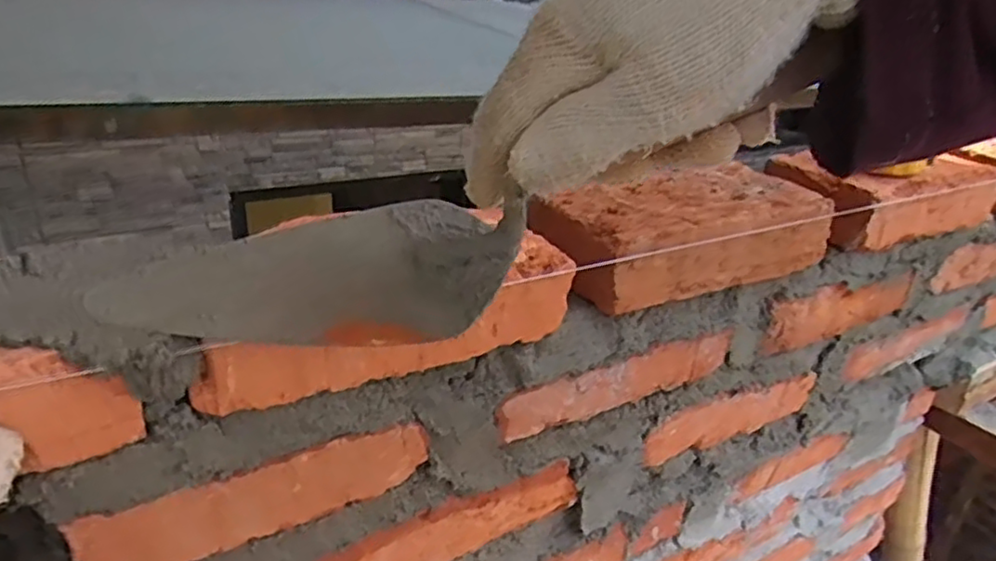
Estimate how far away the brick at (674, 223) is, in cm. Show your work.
Edge pixels: (574, 262), (833, 201)
Real span ≈ 18.1 cm
Span in the image = √((833 - 574)² + (262 - 201)²) = 266 px
Focal length ≈ 660 px
Distance from the camera = focal length · real span / span in the image = 660 · 18.1 / 266 = 44.9 cm
